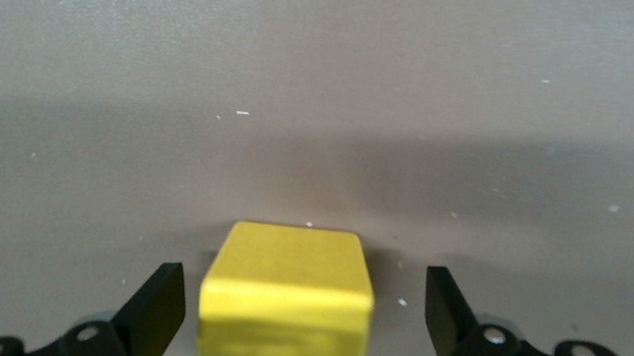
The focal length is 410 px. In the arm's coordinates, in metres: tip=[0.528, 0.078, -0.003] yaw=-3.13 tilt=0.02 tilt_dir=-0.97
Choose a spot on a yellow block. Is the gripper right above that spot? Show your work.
Yellow block: pixel (288, 295)
Going straight down, the gripper lands at: (309, 276)
Gap right in the image ~ -0.003 m
Gap up in the image ~ 0.015 m (as if seen from straight overhead; perspective puts the point's pixel below the landing spot)
Image right, in the arm's axes = (cos(yaw), sin(yaw)) = (cos(-3.13), sin(-3.13)) = (-1.000, -0.012)
Image up, in the arm's axes = (-sin(yaw), cos(yaw)) = (0.012, -1.000)
Move = gap right * image right + gap up * image up = -0.003 * (-1.000, -0.012) + 0.015 * (0.012, -1.000) = (0.003, -0.015) m
Target = tip + move = (0.528, 0.078) + (0.003, -0.015) = (0.531, 0.063) m
Distance to move = sqrt(0.003**2 + (-0.015)**2) = 0.015 m
Lined up (within 0.02 m)? 0.015 < 0.02, so yes
